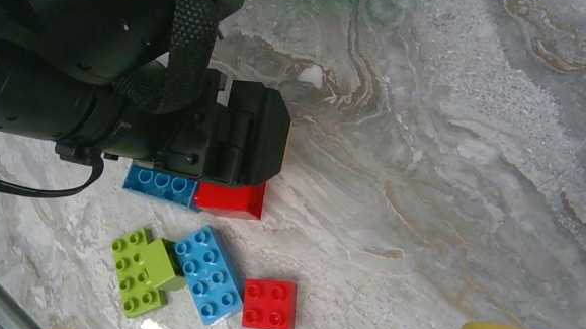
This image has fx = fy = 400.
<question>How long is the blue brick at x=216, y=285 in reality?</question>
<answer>0.063 m</answer>
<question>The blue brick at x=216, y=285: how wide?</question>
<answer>0.033 m</answer>
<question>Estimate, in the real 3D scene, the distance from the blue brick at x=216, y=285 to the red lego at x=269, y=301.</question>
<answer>0.040 m</answer>
